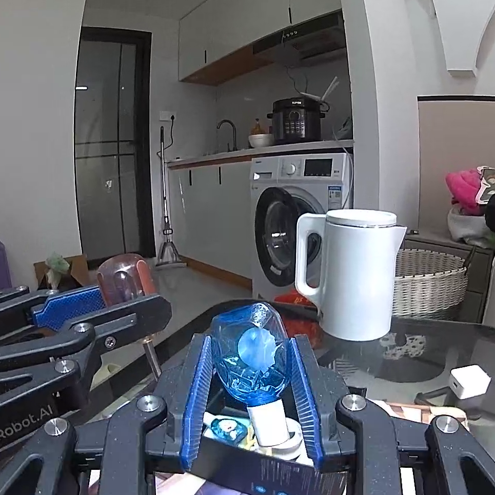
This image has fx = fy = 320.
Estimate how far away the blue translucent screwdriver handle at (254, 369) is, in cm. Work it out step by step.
Actual size ≈ 3.9 cm
Edge pixels: (240, 306), (263, 405)
Apparent size = √((263 - 240)² + (405 - 306)²) = 102 px
Depth = focal length · actual size / apparent size = 320 · 3.9 / 102 = 12.2 cm
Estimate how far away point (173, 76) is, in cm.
243.0
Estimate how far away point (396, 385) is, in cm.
40.1
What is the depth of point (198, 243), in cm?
248.5
